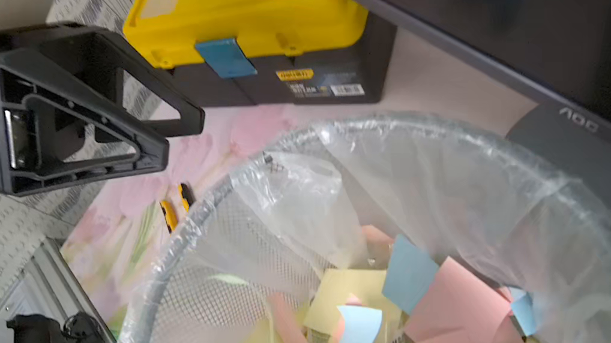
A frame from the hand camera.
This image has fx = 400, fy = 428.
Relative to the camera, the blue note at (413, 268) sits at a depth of 288mm.
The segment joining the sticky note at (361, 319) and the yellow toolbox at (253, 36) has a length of 339mm.
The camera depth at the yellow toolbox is 471mm.
